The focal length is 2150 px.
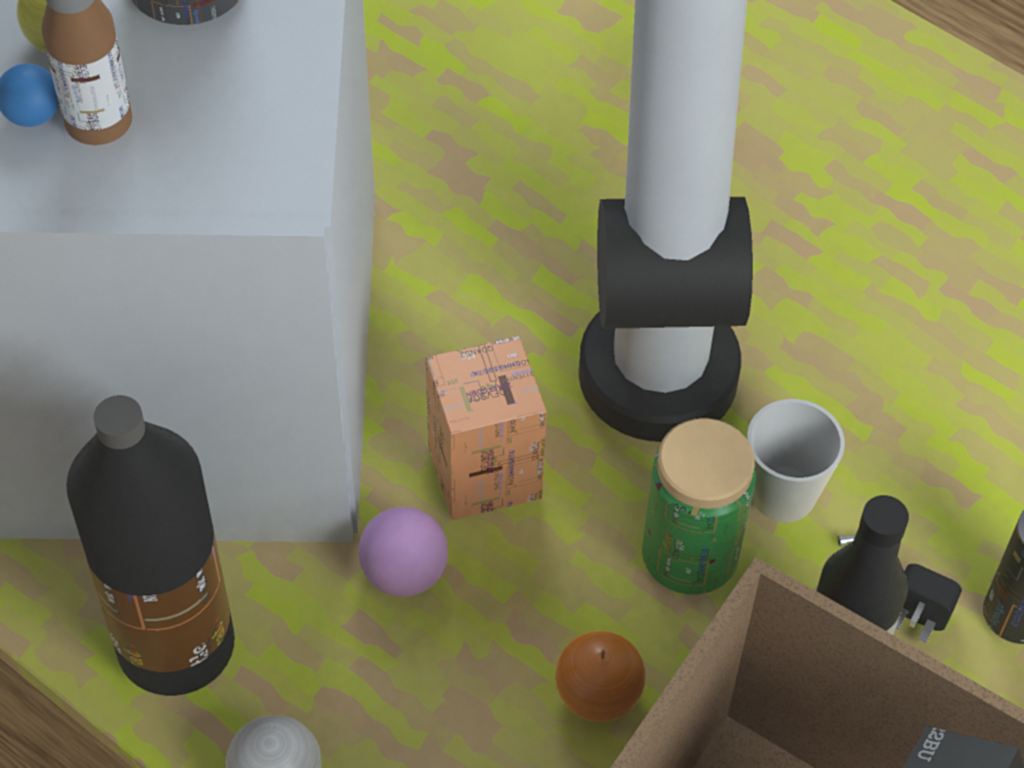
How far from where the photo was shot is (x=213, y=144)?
4.472ft

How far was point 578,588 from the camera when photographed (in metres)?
1.624

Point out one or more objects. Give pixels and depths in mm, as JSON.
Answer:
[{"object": "plug", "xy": [928, 600], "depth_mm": 1579}, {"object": "bottle", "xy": [151, 550], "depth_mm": 1392}]

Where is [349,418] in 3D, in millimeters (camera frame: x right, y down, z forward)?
(-116, 25, 1532)

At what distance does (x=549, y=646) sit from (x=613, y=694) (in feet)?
0.299

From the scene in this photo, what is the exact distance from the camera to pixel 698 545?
5.096ft

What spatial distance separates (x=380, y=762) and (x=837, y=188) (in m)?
0.649

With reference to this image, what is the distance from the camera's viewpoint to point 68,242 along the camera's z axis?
1.330 metres

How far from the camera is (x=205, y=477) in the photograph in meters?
1.564

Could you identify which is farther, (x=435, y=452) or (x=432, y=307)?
(x=432, y=307)

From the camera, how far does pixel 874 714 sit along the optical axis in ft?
4.699

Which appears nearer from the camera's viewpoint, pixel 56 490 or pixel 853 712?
pixel 853 712

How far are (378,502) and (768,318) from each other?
14.21 inches

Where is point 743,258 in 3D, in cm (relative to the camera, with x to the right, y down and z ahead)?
(16.8, -9.1, 155.6)

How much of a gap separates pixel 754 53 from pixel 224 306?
718 mm

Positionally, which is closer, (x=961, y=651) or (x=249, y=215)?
(x=249, y=215)

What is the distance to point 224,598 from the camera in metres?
1.529

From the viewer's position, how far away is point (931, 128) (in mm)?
1881
